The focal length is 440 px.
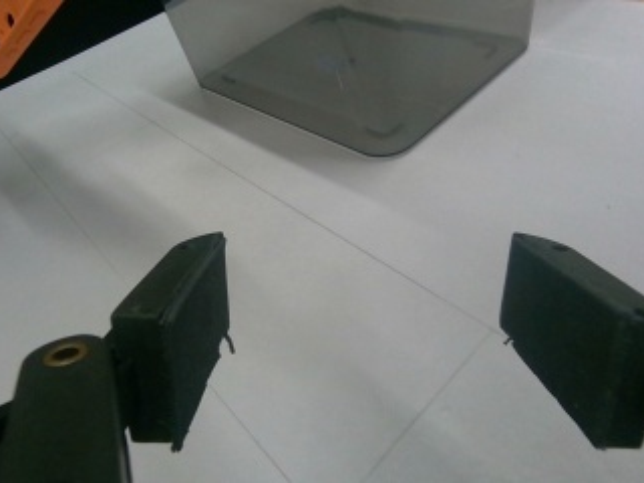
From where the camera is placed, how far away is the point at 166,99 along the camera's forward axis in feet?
1.221

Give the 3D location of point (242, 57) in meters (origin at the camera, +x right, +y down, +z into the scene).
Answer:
(-0.057, -0.133, 0.315)

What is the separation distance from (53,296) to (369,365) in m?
0.178

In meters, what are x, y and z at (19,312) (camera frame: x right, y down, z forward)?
(-0.163, 0.038, 0.235)

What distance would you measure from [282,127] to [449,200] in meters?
0.134

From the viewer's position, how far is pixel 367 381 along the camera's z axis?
0.552 feet

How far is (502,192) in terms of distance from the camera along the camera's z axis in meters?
0.218

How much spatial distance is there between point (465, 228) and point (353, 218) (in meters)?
0.056

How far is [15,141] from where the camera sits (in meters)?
0.376

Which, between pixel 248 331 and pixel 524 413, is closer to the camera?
pixel 524 413

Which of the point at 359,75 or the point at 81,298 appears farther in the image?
the point at 359,75

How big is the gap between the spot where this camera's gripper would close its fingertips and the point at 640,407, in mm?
64

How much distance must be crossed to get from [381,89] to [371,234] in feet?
0.385

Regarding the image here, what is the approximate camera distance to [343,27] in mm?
282

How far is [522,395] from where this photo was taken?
0.152m

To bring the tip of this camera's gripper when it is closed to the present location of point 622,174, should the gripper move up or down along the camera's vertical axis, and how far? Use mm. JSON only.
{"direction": "up", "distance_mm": 39}

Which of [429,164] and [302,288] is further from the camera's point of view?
[429,164]

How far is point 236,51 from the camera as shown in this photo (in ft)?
1.033

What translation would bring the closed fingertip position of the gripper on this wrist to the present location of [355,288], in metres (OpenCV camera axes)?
(0.005, 0.015, 0.086)

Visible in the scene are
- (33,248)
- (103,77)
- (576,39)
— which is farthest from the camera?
(103,77)

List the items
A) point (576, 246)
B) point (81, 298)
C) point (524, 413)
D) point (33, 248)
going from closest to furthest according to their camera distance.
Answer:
point (524, 413), point (576, 246), point (81, 298), point (33, 248)

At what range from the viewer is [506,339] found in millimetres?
167

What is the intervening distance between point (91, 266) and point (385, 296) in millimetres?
168

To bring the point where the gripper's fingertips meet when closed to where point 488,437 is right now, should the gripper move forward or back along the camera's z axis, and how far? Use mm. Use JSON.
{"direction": "forward", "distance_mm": 33}

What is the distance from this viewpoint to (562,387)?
76 millimetres

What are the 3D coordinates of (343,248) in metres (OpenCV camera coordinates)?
(0.011, 0.003, 0.216)

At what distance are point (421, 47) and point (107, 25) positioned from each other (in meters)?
0.457
